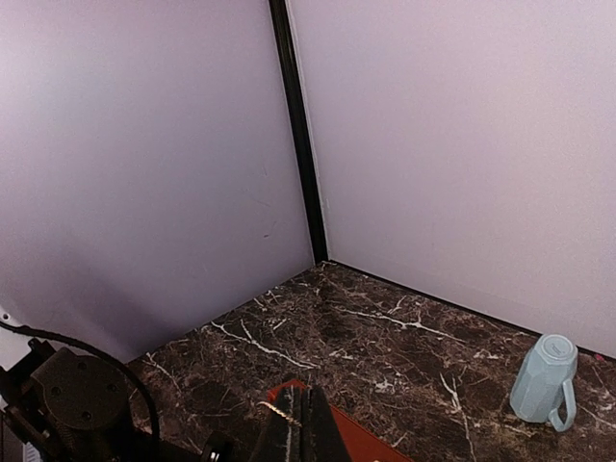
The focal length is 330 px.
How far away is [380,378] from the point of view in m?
0.478

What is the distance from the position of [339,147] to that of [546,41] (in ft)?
1.665

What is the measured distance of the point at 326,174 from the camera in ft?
2.711

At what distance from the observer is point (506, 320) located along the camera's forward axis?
0.540m

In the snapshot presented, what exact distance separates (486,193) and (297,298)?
0.457 m

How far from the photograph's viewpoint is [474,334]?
518mm

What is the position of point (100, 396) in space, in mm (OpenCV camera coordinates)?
(-123, 102, 162)

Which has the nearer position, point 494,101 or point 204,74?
point 494,101

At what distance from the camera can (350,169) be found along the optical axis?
0.754m

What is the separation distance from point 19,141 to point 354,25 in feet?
2.281

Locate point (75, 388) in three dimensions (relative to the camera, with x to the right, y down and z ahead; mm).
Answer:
(-140, 98, 158)

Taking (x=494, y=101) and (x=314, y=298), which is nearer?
(x=494, y=101)

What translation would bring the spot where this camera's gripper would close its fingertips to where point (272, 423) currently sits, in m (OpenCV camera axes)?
(-0.007, -0.005, -0.023)

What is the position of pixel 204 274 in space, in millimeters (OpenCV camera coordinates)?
(-219, 100, 741)

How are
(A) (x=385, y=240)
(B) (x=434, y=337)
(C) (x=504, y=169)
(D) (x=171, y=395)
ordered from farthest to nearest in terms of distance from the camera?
(A) (x=385, y=240) > (B) (x=434, y=337) > (D) (x=171, y=395) > (C) (x=504, y=169)

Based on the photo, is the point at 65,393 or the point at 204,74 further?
the point at 204,74

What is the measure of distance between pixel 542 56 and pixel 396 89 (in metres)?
0.288

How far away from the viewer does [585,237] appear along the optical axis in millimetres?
381

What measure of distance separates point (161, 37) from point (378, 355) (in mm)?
750

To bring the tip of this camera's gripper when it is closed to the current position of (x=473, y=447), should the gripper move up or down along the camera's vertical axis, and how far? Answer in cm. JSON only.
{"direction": "down", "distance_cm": 22.6}

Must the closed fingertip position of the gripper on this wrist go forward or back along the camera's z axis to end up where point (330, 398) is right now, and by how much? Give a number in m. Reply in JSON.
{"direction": "forward", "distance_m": 0.365}

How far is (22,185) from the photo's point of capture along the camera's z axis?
1.509 feet

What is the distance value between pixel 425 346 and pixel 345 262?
15.49 inches

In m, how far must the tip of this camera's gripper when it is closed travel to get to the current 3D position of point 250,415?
0.427

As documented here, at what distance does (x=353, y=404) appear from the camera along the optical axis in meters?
0.439

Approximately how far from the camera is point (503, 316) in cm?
54.4

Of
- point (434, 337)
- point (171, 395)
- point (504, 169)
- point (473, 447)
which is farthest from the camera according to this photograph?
point (434, 337)
